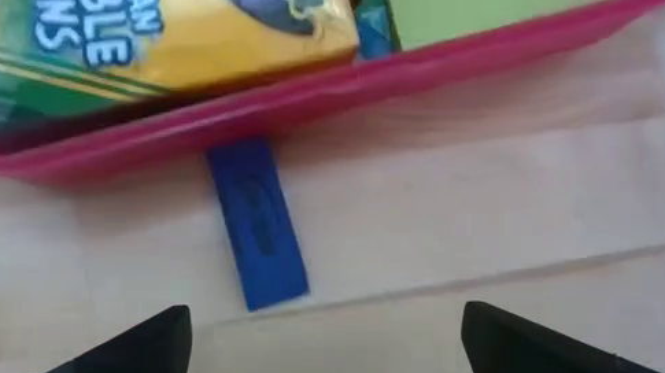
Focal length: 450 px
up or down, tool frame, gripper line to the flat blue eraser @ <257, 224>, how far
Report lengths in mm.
up: 16 millimetres
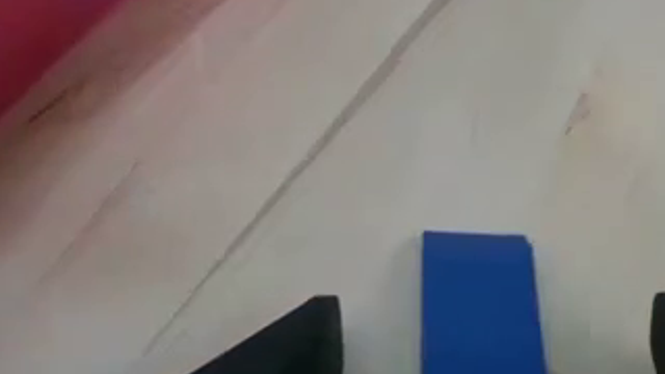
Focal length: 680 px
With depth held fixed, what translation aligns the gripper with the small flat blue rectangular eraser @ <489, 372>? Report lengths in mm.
left: 1 millimetre / down: 6 millimetres
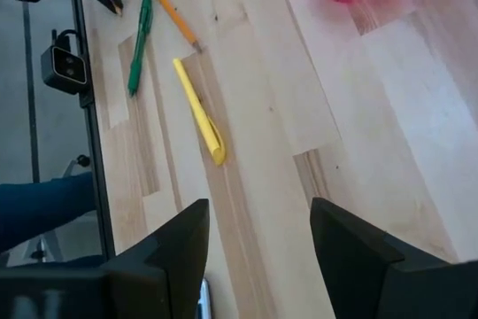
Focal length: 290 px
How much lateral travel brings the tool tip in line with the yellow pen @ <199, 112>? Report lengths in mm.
left: 42 millimetres
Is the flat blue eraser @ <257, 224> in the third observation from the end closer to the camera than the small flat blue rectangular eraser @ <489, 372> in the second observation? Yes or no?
no
